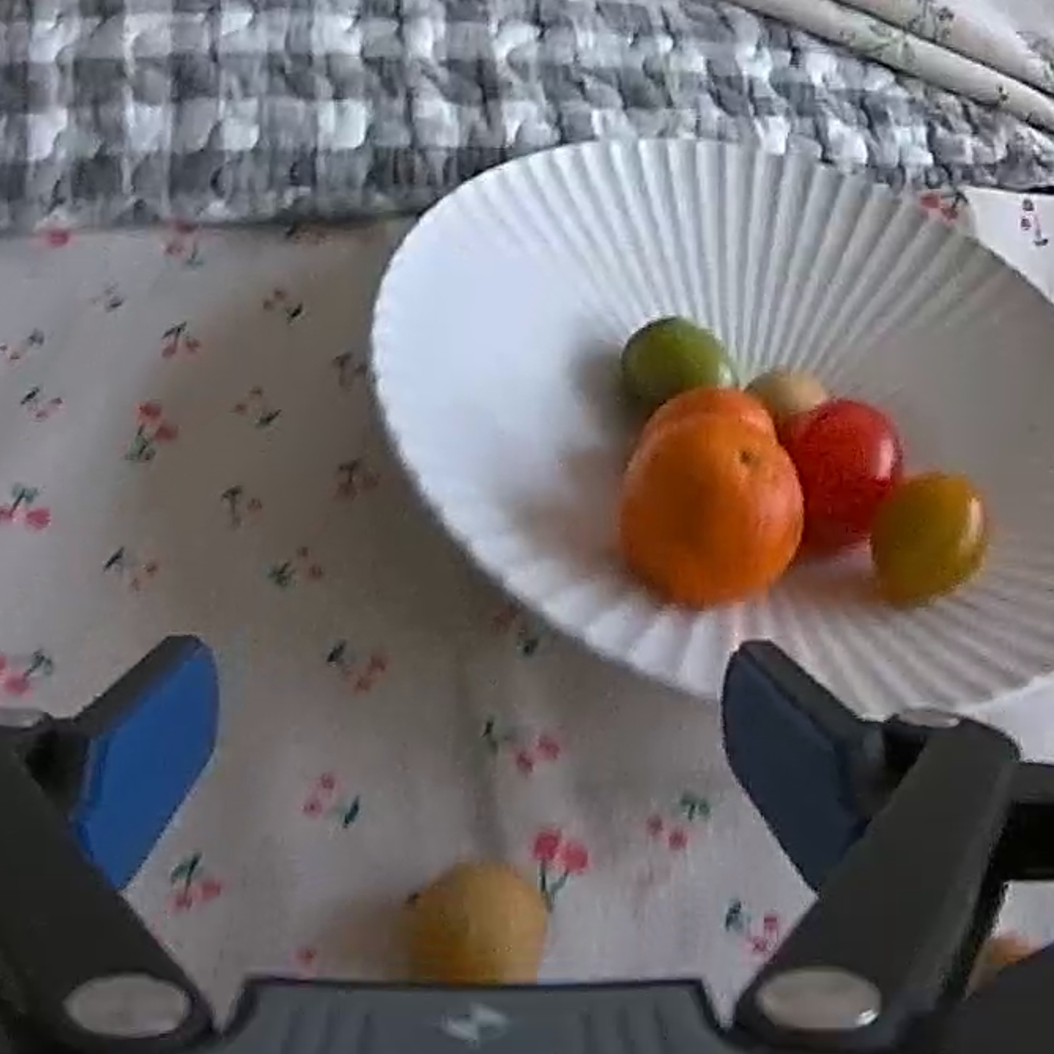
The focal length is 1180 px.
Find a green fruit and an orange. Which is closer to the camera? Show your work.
Green fruit: pixel (665, 359), depth ≈ 31.8 cm
Orange: pixel (709, 509), depth ≈ 24.9 cm
Depths: 24.9 < 31.8
Closer: orange
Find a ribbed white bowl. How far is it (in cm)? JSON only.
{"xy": [508, 303], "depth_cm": 33.0}
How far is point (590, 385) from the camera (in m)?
0.328
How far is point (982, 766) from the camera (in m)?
0.086
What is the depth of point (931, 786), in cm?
8.4
